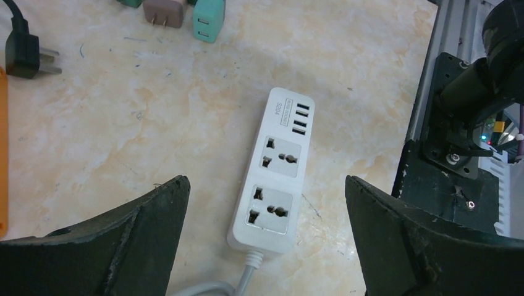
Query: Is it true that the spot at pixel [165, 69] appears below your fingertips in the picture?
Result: no
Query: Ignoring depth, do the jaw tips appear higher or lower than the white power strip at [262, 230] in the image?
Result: higher
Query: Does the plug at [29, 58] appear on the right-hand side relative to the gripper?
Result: no
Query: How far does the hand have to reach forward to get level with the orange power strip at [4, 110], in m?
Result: about 0.093 metres
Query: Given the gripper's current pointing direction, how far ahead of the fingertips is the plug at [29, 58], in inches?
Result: about 5.0 inches
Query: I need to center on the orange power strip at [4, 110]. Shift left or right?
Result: left
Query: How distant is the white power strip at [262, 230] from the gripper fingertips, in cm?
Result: about 6.8 centimetres
